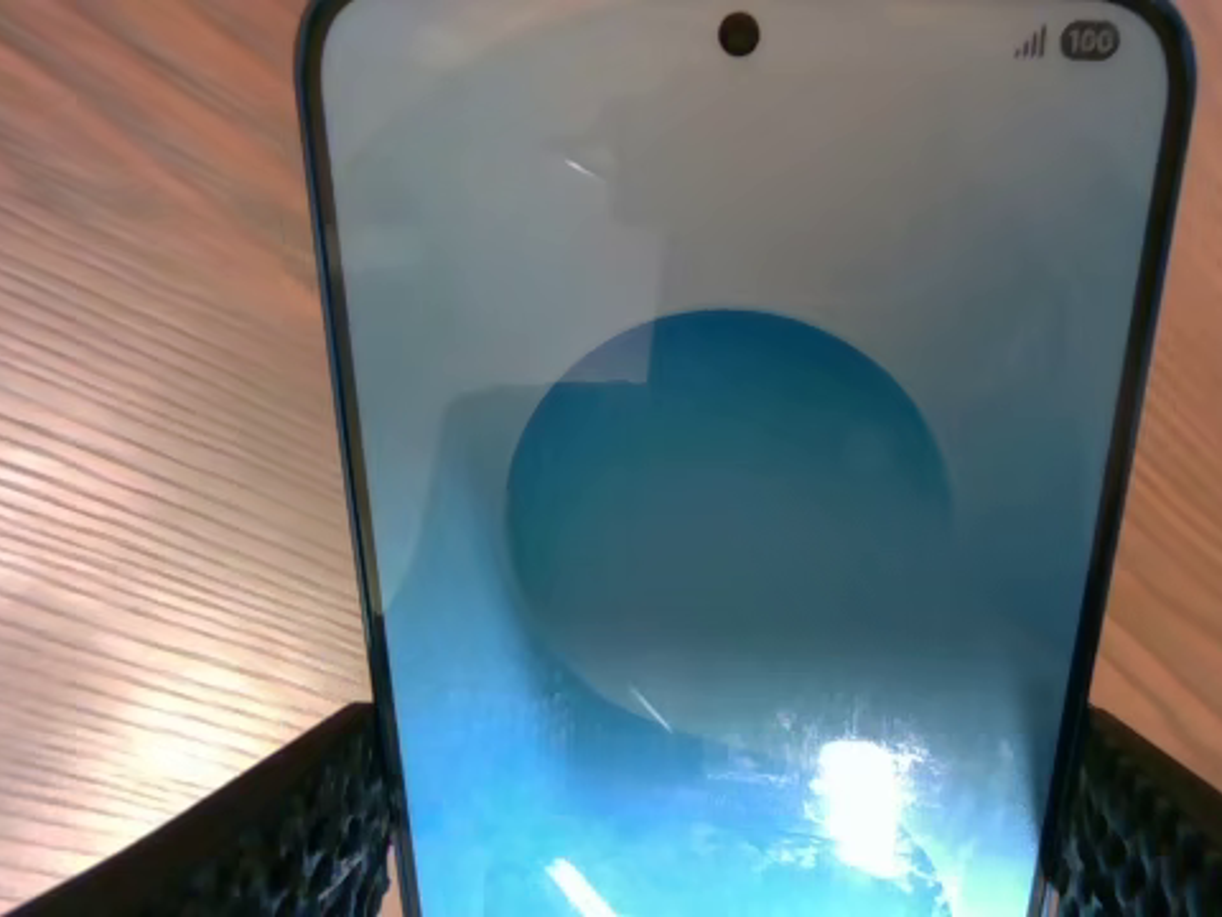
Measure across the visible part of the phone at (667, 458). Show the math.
Real span ≈ 7.5 cm
Endpoints: (344, 458), (1129, 458)
Span in the image = 1129 − 344 = 785 px
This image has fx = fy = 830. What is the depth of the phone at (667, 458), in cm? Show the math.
Distance = focal length × real span ÷ span in the image = 830 × 7.5 ÷ 785 = 7.9 cm
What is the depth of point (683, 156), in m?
0.070
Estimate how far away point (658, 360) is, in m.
0.076
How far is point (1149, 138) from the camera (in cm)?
6.9
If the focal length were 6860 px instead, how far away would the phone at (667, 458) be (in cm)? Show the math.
Distance = focal length × real span ÷ span in the image = 6860 × 7.5 ÷ 785 = 65.5 cm
